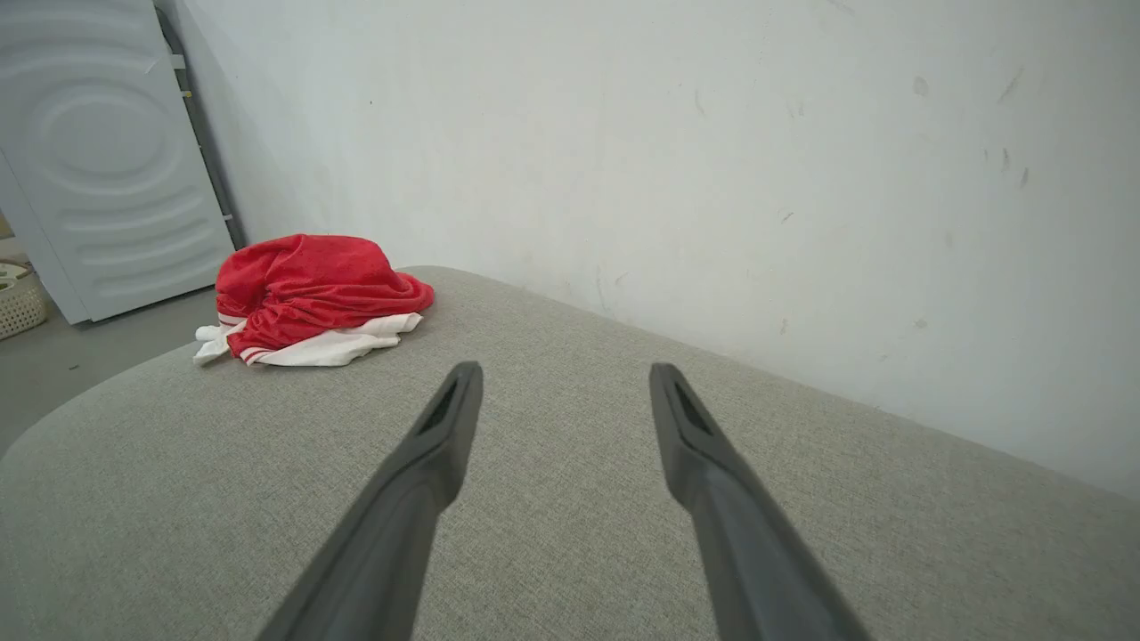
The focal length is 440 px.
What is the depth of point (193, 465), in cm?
30.4
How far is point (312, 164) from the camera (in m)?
1.06
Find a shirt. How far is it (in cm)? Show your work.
Location: (303, 294)
Endpoints: (313, 366), (316, 235)
Apparent span = √((316 - 313)² + (366 - 235)²) = 131 px
Actual span ≈ 12.6 cm
Distance = focal length × actual span / apparent span = 440 × 12.6 / 131 = 42.3 cm
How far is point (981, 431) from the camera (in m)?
0.44
